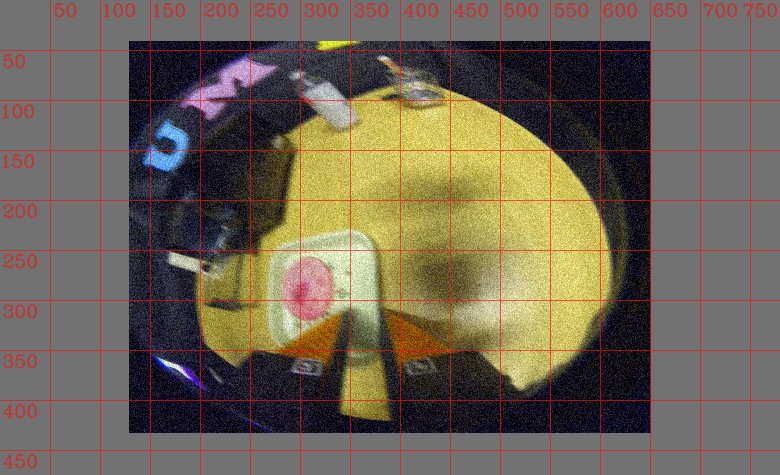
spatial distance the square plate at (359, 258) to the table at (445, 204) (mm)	106
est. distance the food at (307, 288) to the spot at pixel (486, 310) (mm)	181
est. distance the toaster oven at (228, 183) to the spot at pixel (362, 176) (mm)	179
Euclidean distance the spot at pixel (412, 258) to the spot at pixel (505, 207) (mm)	107
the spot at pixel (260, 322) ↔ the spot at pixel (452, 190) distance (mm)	343
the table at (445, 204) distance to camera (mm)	166
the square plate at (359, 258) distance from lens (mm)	175
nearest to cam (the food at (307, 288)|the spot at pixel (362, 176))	food at (307, 288)
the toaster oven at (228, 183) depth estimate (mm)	142
